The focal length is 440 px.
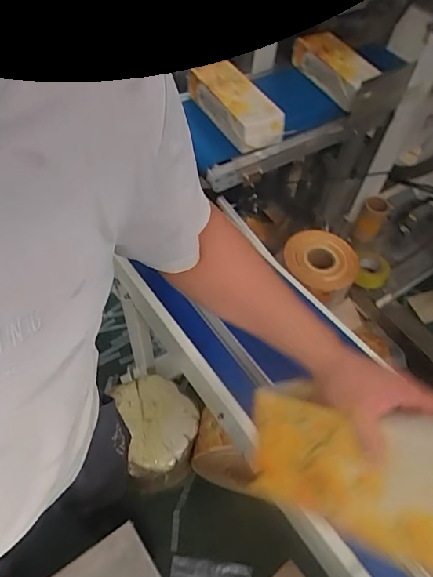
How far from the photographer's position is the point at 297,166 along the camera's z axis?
6.891 feet

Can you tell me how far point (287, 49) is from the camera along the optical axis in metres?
1.53

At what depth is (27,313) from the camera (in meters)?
0.27

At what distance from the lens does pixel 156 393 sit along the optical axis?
1185mm

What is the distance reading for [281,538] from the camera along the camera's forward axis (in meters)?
1.48

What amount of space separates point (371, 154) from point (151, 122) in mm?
1445

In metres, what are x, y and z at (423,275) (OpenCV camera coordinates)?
(0.790, -0.049, 1.665)

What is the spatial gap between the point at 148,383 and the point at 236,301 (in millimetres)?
768

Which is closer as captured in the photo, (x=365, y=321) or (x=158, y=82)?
(x=158, y=82)

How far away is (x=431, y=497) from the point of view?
16.03 inches

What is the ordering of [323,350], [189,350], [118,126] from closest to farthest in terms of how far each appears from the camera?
[118,126] → [323,350] → [189,350]

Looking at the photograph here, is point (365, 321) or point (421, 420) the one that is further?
point (365, 321)

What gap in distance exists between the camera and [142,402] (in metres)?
1.17

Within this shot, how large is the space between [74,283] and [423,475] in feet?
1.19

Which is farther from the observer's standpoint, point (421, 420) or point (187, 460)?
point (187, 460)

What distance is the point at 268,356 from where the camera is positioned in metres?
0.81

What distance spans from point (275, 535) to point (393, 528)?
1.23 metres

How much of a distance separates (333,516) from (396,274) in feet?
4.26

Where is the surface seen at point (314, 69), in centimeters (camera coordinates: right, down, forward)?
(32.5, -72.9, 145.5)

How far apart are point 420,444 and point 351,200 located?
56.02 inches

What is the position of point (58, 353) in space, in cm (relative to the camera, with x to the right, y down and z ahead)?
(-11.3, 4.6, 31.3)

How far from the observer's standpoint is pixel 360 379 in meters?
0.48

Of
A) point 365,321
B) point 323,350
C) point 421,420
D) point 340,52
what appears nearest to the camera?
point 421,420
